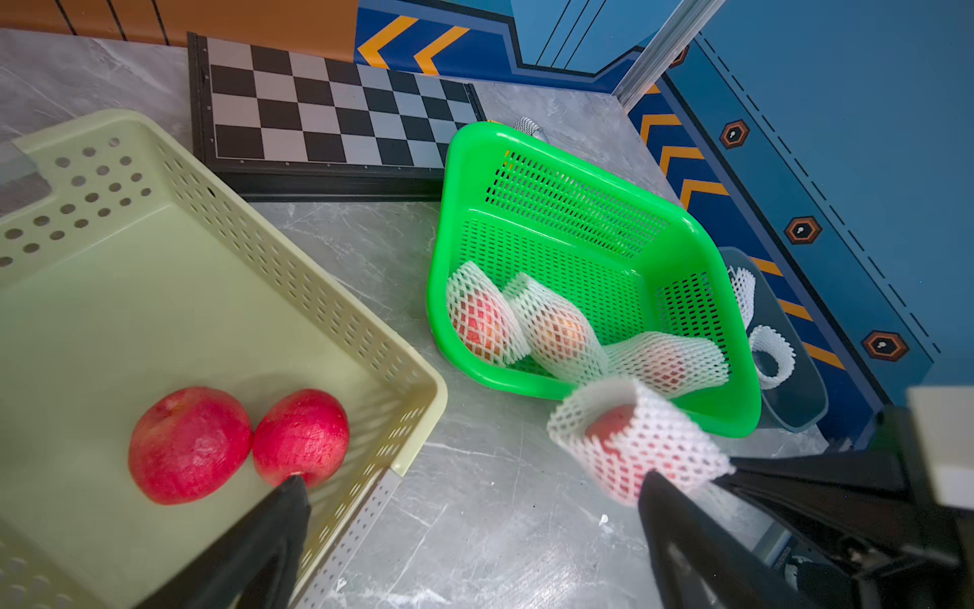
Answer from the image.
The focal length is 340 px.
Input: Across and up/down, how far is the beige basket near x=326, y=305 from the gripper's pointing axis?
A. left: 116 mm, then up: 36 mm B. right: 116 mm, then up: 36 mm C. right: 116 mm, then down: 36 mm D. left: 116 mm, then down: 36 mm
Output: D
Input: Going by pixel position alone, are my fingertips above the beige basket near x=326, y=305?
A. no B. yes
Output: A
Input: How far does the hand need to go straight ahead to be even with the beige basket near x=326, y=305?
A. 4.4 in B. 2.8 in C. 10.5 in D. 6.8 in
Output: D
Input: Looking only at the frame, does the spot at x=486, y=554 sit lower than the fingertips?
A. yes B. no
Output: A
